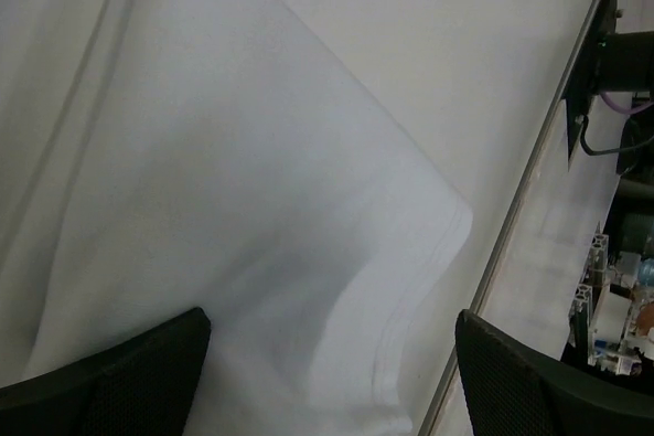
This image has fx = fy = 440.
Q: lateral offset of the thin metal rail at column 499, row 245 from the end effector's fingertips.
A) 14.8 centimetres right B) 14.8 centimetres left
A)
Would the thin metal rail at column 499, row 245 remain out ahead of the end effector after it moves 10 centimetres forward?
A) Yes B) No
A)
